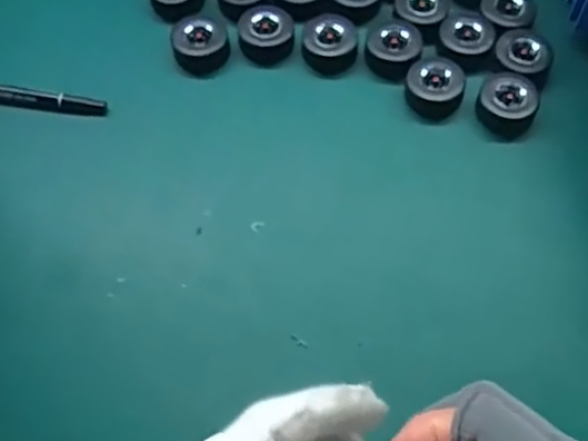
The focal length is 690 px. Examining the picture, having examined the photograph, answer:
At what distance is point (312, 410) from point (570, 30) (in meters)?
0.334

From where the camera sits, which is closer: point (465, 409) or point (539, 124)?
point (465, 409)

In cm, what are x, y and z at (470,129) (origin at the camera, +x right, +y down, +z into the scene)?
(11.3, -5.8, 43.8)

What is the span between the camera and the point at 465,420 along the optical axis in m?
0.262

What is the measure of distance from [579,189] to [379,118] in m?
0.131

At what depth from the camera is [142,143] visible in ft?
1.469

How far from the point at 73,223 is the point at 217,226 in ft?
0.320

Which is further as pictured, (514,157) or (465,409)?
(514,157)

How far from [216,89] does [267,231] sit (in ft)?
0.374

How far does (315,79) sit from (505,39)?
0.422 ft

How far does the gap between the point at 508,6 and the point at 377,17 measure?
8.9 centimetres

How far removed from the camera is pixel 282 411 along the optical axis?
0.889ft

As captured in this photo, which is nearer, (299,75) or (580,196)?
(580,196)

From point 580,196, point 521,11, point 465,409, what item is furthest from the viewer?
point 521,11

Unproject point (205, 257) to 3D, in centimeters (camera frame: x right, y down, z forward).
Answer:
(-5.1, 2.1, 40.5)

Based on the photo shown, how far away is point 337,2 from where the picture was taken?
47.1cm

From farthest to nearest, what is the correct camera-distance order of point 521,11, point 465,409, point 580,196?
point 521,11, point 580,196, point 465,409

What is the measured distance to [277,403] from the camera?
0.274 meters

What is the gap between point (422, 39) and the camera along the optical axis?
0.453 meters

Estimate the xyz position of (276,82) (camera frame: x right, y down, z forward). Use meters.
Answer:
(-0.012, -0.093, 0.467)

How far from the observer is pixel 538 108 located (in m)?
0.434

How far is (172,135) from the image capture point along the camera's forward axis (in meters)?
0.448

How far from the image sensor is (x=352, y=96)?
1.489 ft
